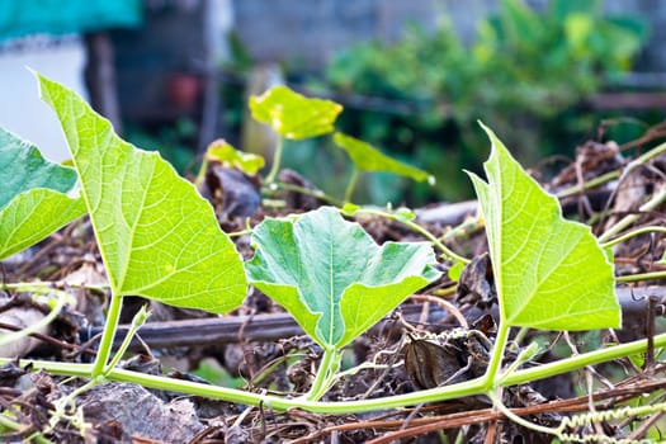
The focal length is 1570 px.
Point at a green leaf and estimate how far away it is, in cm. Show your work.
Pixel: (146, 216)
Endpoints: (37, 74), (222, 310)
Apparent size = sqrt((222 - 37)**2 + (310 - 74)**2) = 300 px
Physical size ~ 14.9 cm
Distance = focal length * physical size / apparent size = 1570 * 14.9 / 300 = 78.0 cm
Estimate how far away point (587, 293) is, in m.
0.746
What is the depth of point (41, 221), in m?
0.835
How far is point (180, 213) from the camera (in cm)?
77.5
